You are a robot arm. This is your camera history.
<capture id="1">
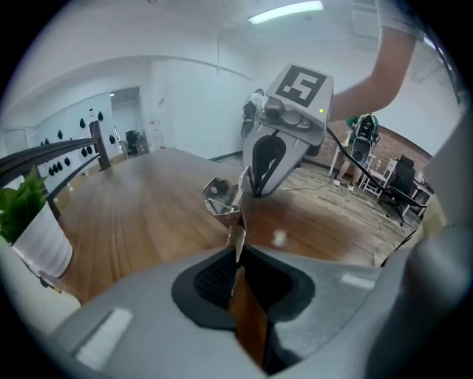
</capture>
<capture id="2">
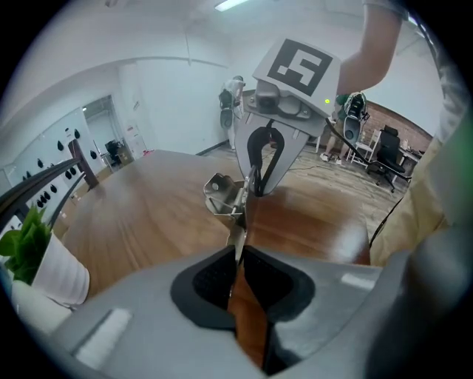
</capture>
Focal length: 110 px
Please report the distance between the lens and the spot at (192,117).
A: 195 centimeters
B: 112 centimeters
A

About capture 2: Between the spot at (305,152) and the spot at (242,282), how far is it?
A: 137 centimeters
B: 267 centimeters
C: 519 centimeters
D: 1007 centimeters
B

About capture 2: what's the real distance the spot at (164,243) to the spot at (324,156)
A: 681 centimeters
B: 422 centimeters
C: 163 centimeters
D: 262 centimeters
D

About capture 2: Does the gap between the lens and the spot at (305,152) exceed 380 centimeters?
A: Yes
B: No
B

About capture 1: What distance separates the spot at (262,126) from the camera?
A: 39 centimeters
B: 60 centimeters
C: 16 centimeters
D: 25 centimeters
C

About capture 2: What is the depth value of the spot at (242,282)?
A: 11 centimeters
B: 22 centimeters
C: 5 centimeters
A

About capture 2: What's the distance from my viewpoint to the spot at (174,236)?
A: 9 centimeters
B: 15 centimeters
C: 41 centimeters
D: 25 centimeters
B

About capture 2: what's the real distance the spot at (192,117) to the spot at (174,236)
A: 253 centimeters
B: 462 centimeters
A

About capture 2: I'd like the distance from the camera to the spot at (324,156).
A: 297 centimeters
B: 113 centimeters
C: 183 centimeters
C

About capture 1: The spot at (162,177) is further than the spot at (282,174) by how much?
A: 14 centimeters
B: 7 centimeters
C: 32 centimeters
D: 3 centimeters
A

